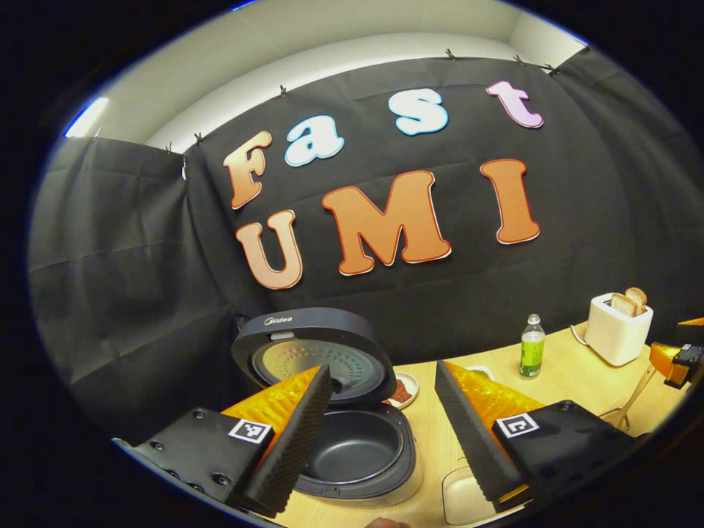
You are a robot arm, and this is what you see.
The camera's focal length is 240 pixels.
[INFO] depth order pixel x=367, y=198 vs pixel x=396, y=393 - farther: pixel x=367, y=198
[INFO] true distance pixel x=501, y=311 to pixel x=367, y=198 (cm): 60.6
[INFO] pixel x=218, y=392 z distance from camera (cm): 77.5
